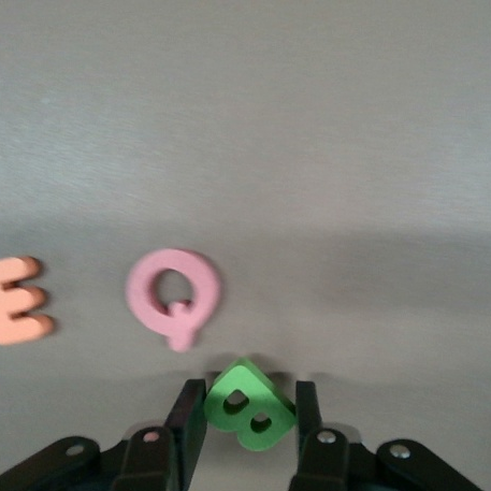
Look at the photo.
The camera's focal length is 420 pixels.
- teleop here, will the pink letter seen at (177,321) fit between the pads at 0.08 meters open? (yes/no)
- Yes.
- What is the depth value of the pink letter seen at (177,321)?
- The pink letter seen at (177,321) sits about 6.2 inches away.
